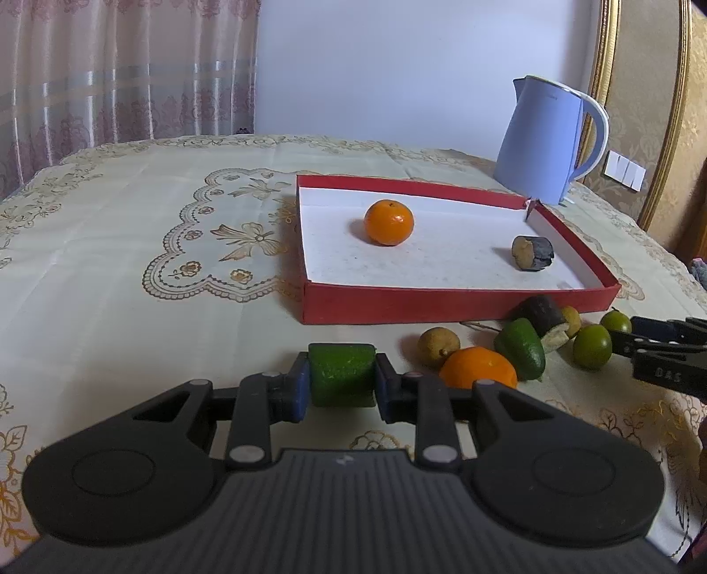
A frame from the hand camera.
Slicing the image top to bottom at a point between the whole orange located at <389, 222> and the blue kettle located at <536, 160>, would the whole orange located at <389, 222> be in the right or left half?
left
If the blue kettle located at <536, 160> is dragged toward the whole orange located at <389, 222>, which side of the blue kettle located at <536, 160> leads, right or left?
left
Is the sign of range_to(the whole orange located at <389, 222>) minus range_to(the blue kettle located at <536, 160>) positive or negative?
negative
